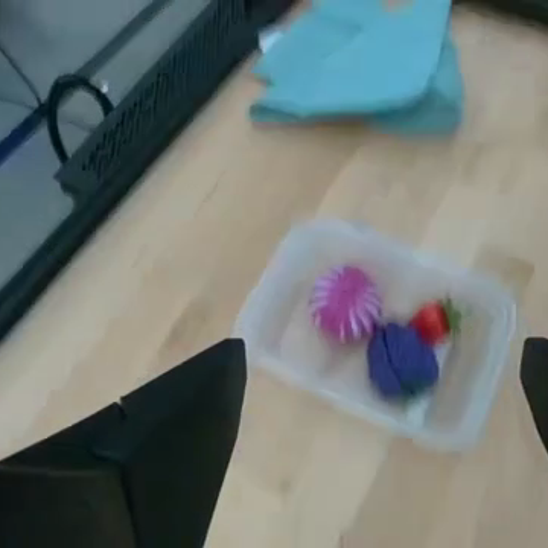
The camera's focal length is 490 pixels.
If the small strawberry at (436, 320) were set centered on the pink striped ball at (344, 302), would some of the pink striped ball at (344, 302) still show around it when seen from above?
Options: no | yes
yes

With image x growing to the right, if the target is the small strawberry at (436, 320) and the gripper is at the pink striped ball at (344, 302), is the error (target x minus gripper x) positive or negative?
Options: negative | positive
positive

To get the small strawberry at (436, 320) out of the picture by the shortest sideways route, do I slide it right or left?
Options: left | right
right

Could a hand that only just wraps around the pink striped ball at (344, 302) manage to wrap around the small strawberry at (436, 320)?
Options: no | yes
yes

